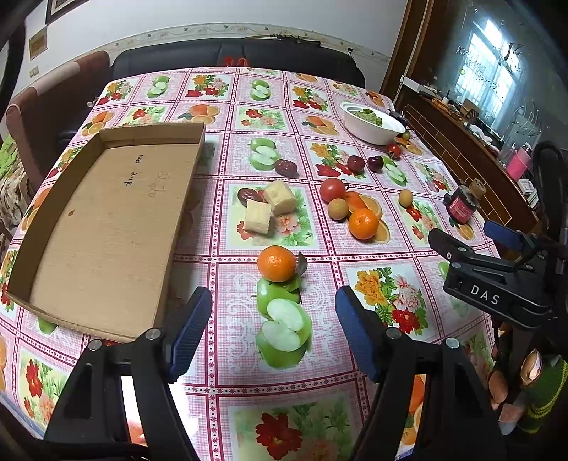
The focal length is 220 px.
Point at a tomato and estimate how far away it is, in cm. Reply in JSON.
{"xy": [332, 188], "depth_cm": 26.0}
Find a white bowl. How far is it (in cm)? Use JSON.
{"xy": [383, 135], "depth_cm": 36.1}
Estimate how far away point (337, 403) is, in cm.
13.3
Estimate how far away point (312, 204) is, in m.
0.271
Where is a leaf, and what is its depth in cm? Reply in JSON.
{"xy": [302, 263], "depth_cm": 19.5}
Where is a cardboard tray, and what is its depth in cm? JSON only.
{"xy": [93, 263], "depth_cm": 16.9}
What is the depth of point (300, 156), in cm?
32.9
